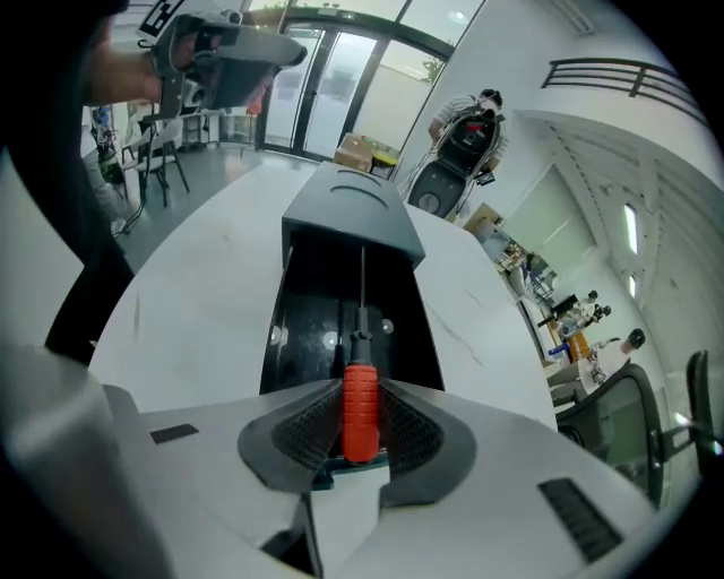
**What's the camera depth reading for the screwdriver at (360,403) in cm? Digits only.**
9.4

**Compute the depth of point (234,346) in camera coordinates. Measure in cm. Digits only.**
14.5

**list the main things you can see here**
screwdriver, gripper jaws, dark box, white table, chairs, glass doors, cardboard box, people

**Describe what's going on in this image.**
A gripper holds a red-handled screwdriver over a dark open box on a white table, in a bright workspace with people in the background.

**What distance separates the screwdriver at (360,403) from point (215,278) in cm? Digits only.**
21.2

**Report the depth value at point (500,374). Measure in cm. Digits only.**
23.2

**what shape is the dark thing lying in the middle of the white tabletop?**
It's a rectangular, open box shape with a raised grey section at the far end.

